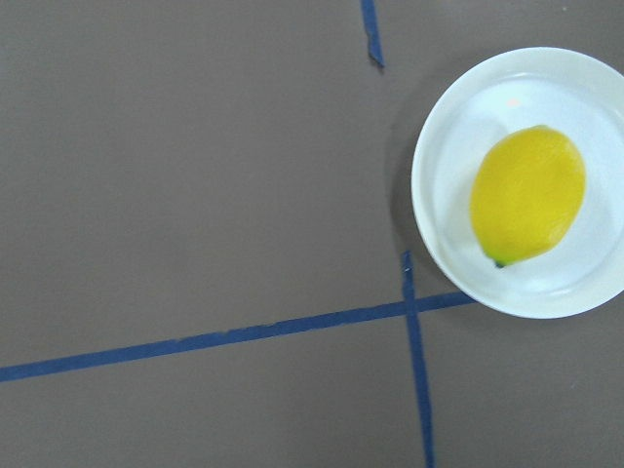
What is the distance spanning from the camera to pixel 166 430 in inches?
12.67

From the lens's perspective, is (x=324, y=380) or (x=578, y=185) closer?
(x=578, y=185)

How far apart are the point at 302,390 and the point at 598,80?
1.011 feet

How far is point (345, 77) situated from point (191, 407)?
0.862 ft

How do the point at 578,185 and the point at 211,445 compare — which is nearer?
the point at 578,185

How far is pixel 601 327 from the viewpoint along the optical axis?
0.334 meters

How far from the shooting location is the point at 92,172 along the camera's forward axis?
0.325 m

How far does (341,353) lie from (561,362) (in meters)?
0.162

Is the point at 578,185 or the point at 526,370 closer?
the point at 578,185

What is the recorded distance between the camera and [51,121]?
325 mm

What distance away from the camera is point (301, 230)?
0.328 m

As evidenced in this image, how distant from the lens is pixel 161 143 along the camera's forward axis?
327 mm

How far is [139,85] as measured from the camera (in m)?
0.328

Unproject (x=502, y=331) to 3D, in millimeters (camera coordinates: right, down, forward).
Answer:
(139, 70, 332)

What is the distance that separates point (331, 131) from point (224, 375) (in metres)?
0.193

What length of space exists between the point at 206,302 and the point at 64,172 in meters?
0.138

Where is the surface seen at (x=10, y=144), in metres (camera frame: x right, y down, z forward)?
(-0.217, -0.066, 0.324)

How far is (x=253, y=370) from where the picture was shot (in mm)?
325

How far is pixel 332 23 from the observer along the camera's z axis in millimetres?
334

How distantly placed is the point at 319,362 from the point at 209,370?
79 mm

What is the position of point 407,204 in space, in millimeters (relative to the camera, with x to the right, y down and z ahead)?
(69, -24, 332)
